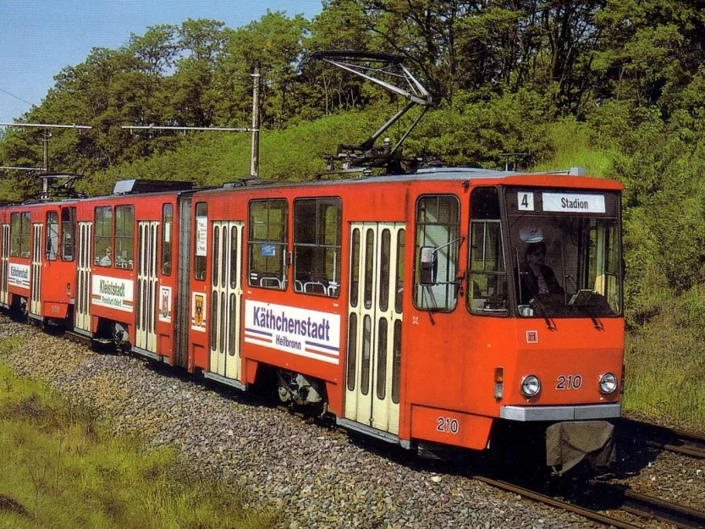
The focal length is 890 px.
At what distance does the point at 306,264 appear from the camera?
422 inches

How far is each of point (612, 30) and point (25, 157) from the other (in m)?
43.5

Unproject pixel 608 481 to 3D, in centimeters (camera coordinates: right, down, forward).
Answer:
(253, 214, 881)

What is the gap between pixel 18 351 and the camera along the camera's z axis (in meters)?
18.3

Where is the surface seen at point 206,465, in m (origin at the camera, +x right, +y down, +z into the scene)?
(-1.56, 2.14, 9.43)

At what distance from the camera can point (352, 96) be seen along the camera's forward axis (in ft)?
155

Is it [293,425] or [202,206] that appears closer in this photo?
[293,425]

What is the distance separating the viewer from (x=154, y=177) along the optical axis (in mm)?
44323

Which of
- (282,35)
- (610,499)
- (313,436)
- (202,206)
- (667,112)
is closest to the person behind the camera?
(610,499)

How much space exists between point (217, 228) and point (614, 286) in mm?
6387

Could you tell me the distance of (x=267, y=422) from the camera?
11.1m

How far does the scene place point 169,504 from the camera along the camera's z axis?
774 centimetres

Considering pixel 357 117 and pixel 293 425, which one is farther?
pixel 357 117

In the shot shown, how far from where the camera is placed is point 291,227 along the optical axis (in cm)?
1104

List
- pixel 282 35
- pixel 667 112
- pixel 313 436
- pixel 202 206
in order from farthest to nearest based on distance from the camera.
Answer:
pixel 282 35 > pixel 667 112 > pixel 202 206 > pixel 313 436

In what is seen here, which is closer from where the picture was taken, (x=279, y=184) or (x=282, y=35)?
(x=279, y=184)

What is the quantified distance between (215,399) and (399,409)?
15.0 feet

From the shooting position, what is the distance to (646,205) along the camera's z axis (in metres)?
16.5

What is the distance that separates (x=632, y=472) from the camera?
908cm

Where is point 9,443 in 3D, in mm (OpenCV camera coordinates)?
(-3797, 1988, 9799)

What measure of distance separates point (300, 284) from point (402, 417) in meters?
2.53

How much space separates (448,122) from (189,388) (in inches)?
535

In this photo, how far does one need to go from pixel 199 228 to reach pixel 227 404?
2875mm
